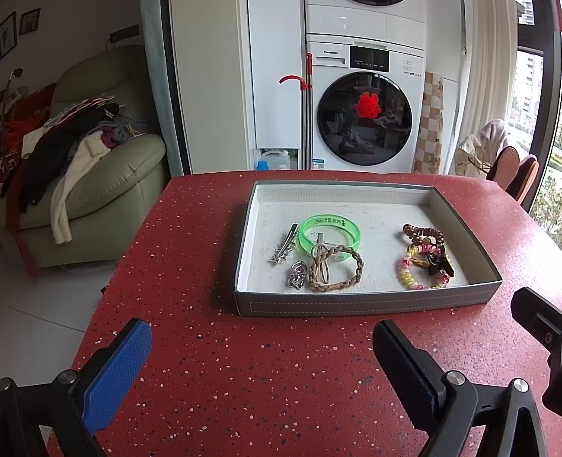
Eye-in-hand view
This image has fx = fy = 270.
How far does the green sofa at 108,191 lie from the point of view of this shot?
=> 30 inches.
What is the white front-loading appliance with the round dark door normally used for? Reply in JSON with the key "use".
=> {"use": "washing clothes"}
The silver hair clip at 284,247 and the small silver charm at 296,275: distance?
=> 2 inches.
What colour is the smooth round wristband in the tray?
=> Bright green.
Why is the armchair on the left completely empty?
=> The armchair isn't empty; it has clothes piled on it.
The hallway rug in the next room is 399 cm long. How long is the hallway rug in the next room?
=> The hallway rug is 399 cm long.
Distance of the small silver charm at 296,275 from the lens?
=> 11 inches.
